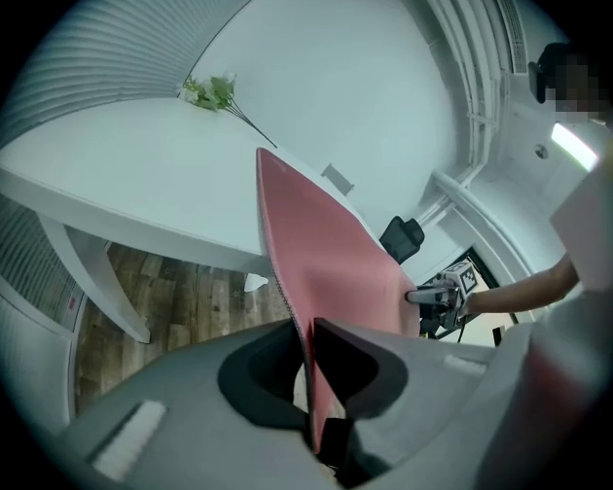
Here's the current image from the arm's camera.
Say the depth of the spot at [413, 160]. Approx. 1494 mm
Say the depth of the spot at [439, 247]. Approx. 1891 mm
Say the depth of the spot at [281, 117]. Approx. 895 mm
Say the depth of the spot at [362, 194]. Approx. 1748 mm
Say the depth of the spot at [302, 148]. Approx. 1141 mm
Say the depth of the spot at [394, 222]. Approx. 1408 mm
